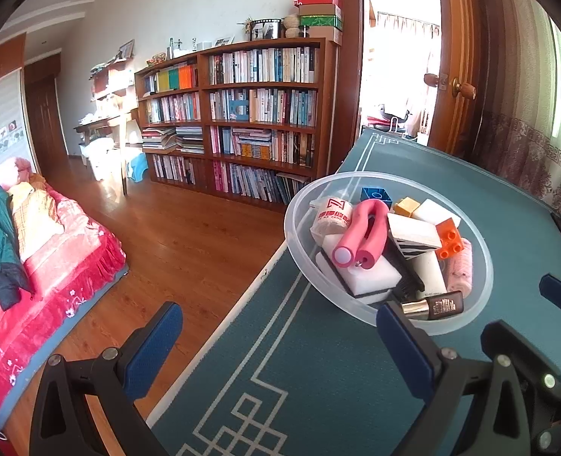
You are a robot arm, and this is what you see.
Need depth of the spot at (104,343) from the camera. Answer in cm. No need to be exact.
~68 cm

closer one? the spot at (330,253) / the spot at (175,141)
the spot at (330,253)

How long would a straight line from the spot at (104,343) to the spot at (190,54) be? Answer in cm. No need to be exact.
~163 cm

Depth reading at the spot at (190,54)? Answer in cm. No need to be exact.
~108 cm

